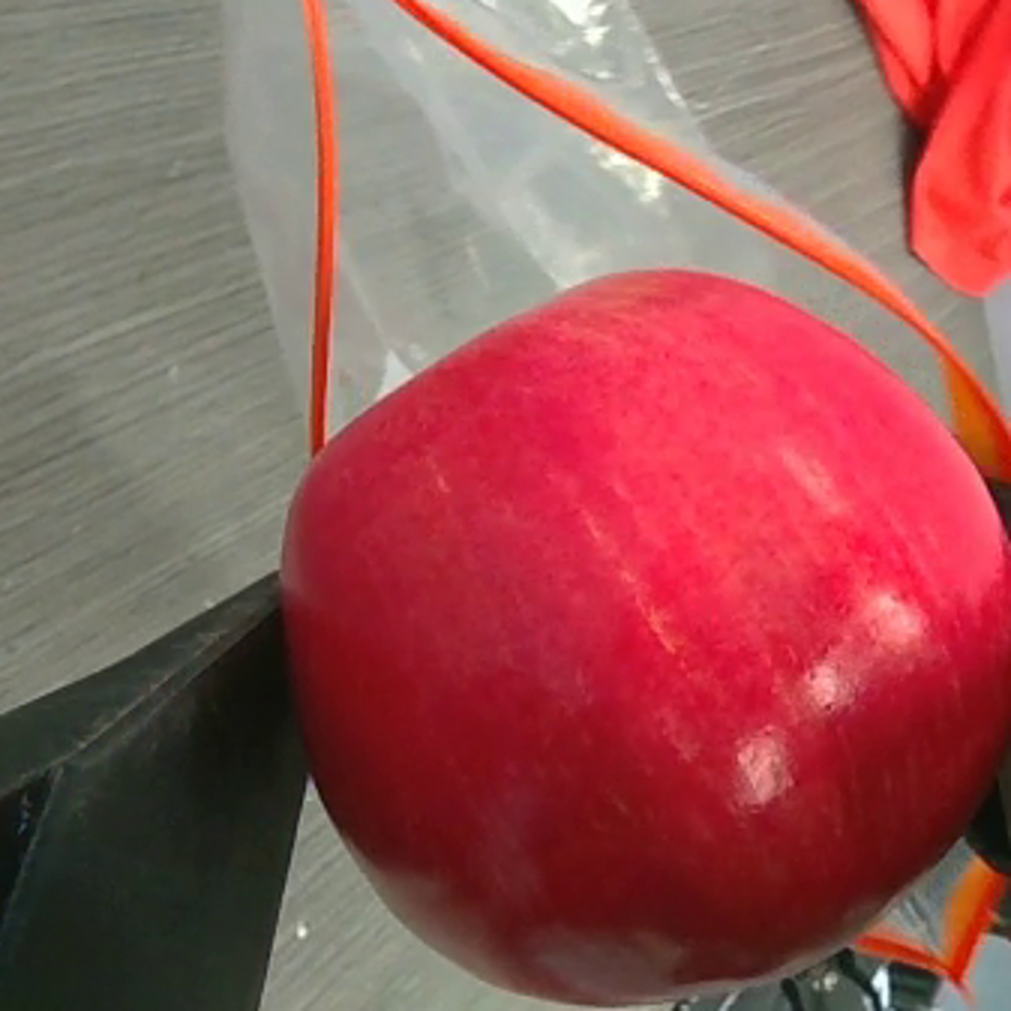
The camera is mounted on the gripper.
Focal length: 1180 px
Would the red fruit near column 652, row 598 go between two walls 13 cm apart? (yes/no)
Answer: Yes.
